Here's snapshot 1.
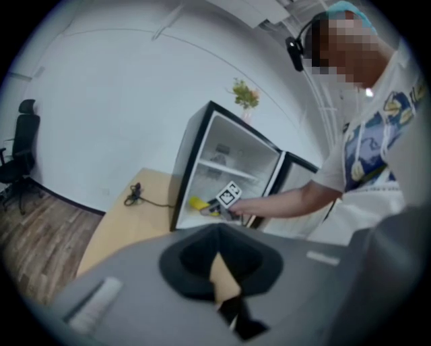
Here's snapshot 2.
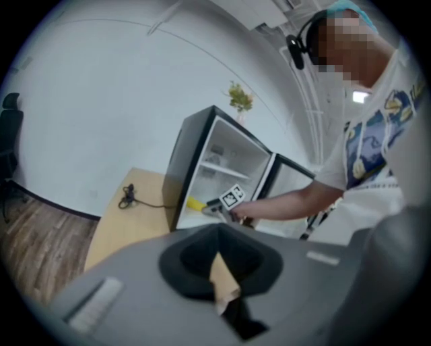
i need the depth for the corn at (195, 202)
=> 0.56 m
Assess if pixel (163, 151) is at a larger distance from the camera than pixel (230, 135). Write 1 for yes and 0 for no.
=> 1
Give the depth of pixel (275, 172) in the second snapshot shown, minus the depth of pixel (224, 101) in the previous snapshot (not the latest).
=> -0.57 m
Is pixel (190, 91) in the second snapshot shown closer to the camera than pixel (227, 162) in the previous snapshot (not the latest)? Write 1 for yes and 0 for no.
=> 0
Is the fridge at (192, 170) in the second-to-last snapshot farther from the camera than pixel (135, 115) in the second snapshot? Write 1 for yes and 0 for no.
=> 0
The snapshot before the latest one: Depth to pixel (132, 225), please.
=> 0.34 m
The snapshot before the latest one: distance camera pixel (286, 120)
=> 1.77 m
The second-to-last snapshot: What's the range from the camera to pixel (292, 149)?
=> 2.07 m
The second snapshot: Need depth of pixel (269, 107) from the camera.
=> 1.79 m
